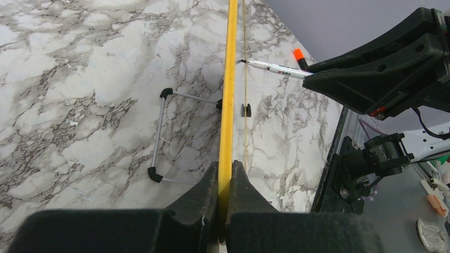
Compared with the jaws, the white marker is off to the right.
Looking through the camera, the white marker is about 0.28 meters away.
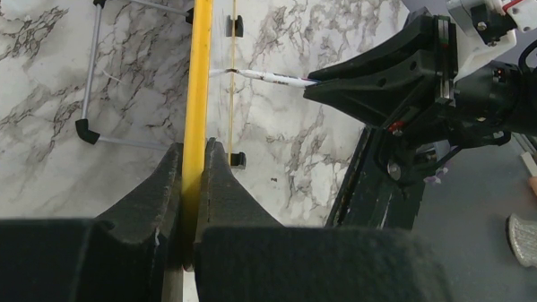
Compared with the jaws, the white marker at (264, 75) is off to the right.
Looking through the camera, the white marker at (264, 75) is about 0.47 meters away.
